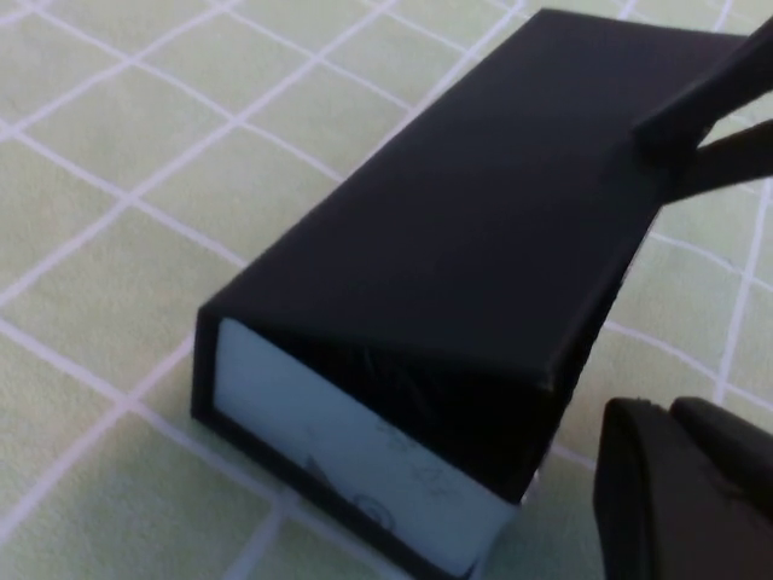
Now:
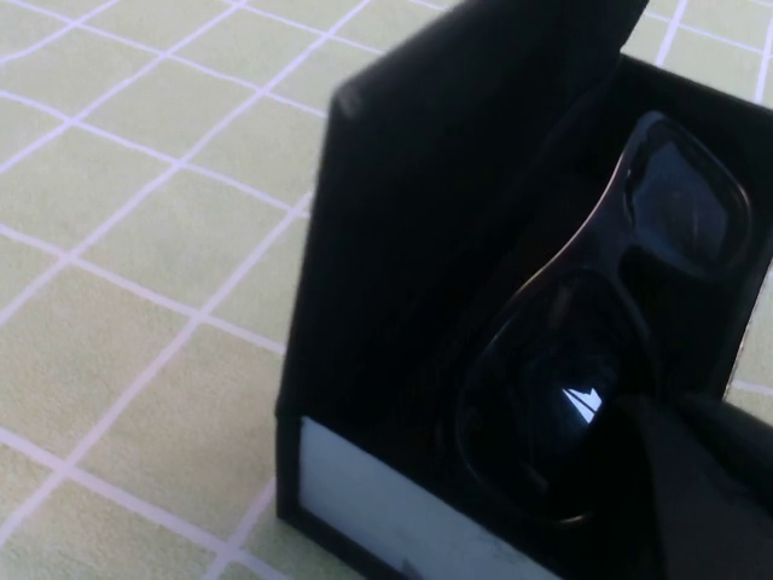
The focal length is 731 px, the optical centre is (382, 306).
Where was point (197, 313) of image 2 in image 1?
[127, 196]
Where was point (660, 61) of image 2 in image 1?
hidden
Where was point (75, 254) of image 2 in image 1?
[18, 128]
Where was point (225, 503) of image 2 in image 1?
[130, 363]
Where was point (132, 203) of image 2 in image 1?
[79, 89]
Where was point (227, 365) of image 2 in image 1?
[150, 247]
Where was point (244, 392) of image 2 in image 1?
[162, 272]
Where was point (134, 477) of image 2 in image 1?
[48, 331]
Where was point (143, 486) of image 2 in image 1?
[55, 339]
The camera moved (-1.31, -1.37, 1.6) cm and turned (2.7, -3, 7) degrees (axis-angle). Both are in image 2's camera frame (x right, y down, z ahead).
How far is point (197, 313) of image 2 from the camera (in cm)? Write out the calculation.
Match in image 1: (127, 196)
Lens distortion: small
Without the rotation = (127, 196) rotated by (-2.7, 3, -7) degrees = (161, 261)
Shift in y = 261 - 313 = -52 px
Pixels from centre = 261 - 306 = -45 px
Depth = (focal length × move down - pixels from centre × move ahead) / shift = (731 × (-1.37) - (-45) × 1.6) / (-52) = (-1001.47 - (-72)) / (-52) = -929.47 / (-52) = 17.9 cm
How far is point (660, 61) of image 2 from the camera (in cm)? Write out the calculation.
Match in image 1: hidden, so can't triangulate
Estimated depth ≈ 29.7 cm
